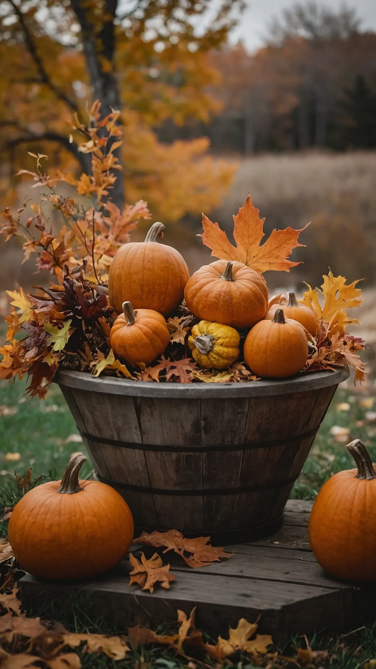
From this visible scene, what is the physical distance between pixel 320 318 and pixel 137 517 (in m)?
1.20

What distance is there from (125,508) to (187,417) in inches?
17.4

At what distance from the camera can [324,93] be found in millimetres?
20188

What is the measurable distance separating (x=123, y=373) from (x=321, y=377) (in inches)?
29.9

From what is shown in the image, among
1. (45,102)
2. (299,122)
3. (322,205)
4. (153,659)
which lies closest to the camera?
(153,659)

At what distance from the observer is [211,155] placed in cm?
2114

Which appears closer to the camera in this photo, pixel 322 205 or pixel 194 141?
pixel 194 141

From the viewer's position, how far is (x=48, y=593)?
208 centimetres

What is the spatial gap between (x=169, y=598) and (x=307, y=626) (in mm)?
481

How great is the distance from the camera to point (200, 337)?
2240 mm

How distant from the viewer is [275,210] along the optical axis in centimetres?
1647

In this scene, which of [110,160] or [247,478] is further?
[110,160]

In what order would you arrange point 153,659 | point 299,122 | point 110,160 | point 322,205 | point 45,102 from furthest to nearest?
1. point 299,122
2. point 322,205
3. point 45,102
4. point 110,160
5. point 153,659

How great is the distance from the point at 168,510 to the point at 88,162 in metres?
4.20

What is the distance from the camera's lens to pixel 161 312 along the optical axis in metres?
2.55

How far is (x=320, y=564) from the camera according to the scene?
213cm

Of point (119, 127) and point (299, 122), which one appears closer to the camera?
point (119, 127)

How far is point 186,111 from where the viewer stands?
24.5 feet

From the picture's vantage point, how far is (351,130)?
57.4ft

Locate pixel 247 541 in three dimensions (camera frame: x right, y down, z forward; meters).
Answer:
(0.25, 0.86, 2.40)

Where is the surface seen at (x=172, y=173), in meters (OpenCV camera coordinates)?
(-0.24, -2.46, 8.82)

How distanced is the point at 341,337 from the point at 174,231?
12.2 meters

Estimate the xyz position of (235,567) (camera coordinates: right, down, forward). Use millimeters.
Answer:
(178, 881, 2174)
